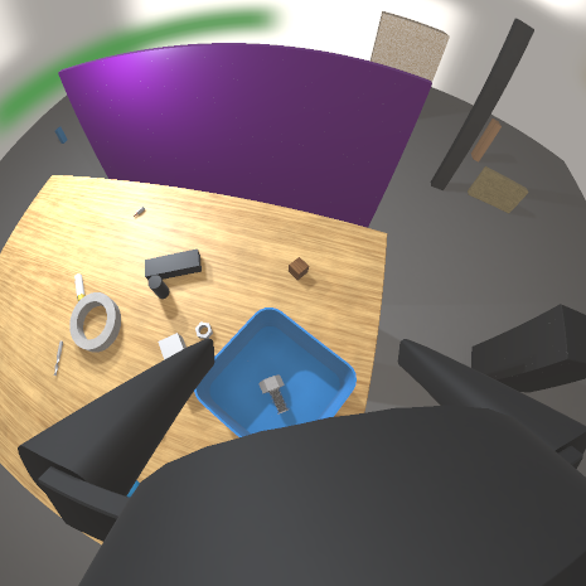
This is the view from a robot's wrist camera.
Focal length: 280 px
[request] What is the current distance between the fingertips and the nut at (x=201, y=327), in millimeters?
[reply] Roughly 357 millimeters.
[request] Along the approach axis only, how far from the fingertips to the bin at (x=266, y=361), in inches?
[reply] Roughly 11.5 inches.
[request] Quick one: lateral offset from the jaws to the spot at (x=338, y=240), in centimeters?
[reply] Right 9.0 centimeters.
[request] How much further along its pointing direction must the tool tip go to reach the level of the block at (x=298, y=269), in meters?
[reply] Roughly 0.360 meters.
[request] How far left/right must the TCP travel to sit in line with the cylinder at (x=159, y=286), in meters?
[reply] Left 0.233 meters.
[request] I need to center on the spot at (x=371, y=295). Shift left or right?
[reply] Right.
